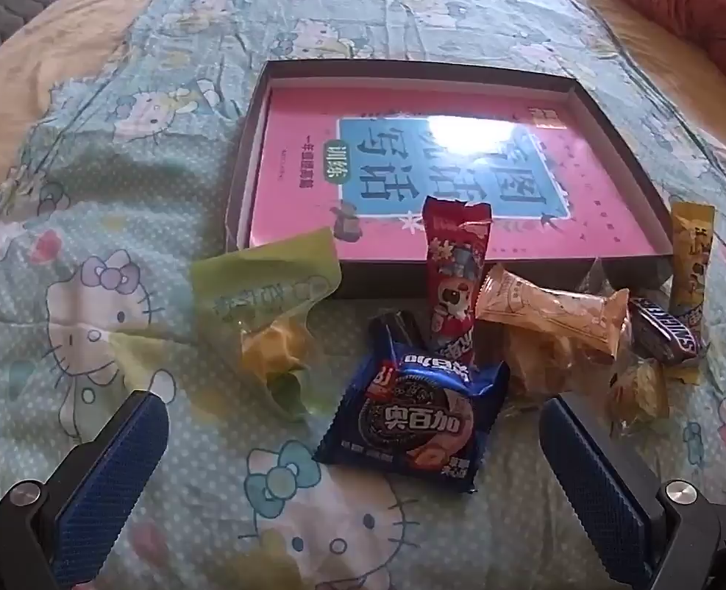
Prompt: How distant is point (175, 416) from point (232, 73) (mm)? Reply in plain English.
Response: Taking depth into account, point (232, 73) and point (175, 416) are 337 mm apart.

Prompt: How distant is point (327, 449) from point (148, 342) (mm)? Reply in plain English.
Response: Taking depth into account, point (148, 342) and point (327, 449) are 113 mm apart.

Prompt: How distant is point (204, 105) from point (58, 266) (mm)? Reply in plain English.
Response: Taking depth into account, point (58, 266) and point (204, 105) are 198 mm apart.

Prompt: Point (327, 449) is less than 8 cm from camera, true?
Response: no

